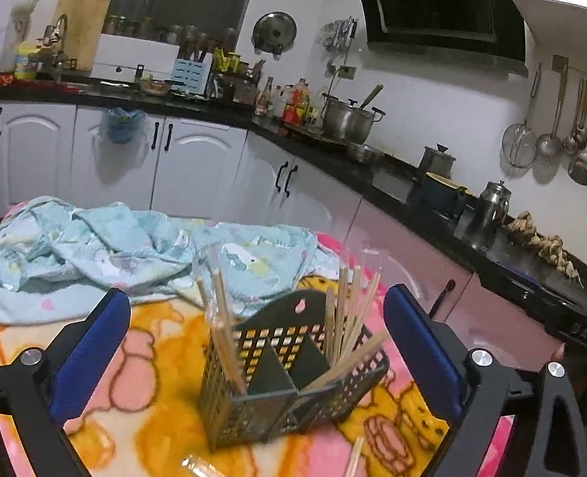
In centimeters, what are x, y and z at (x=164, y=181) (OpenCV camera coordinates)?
(-60.1, -26.0, 135.4)

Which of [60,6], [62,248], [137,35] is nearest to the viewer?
[62,248]

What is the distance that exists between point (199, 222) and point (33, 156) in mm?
981

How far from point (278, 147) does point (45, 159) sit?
1.026 metres

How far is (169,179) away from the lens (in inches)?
53.59

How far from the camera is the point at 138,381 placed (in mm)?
296

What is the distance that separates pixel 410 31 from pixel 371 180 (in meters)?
0.864

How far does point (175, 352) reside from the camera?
358 millimetres

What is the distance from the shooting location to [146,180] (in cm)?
130.8

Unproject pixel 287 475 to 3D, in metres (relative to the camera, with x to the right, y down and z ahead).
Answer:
(0.004, 0.247, 0.257)

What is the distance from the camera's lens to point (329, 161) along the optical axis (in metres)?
0.961

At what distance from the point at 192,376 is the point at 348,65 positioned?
180.3 centimetres

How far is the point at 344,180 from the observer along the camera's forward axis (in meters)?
0.896

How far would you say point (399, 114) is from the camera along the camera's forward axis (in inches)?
53.93

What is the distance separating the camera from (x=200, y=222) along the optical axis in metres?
0.680

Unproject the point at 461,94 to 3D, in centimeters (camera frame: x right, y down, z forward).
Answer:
(73.1, -57.4, 107.6)

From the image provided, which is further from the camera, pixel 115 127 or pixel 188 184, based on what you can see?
pixel 188 184

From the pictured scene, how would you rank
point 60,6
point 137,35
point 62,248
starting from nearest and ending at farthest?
point 62,248, point 60,6, point 137,35

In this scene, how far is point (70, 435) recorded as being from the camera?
0.200 metres

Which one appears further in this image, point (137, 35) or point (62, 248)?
point (137, 35)

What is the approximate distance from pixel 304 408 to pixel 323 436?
68mm

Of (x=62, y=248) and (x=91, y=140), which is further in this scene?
(x=91, y=140)

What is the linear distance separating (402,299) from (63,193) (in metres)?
1.486
